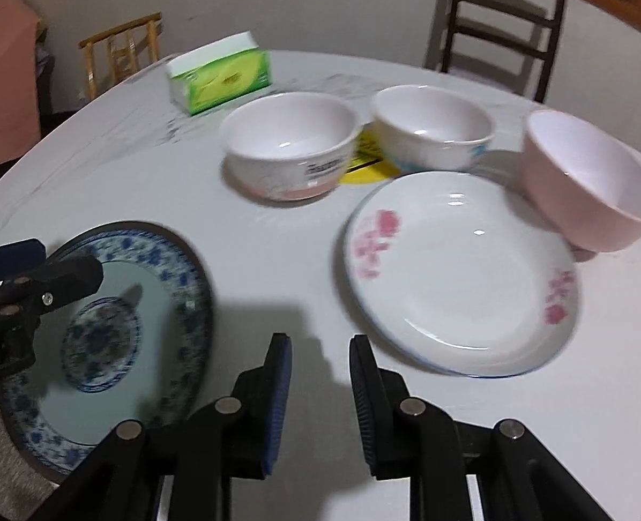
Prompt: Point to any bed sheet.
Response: Not in frame

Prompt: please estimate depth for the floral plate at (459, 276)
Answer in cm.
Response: 22.3 cm

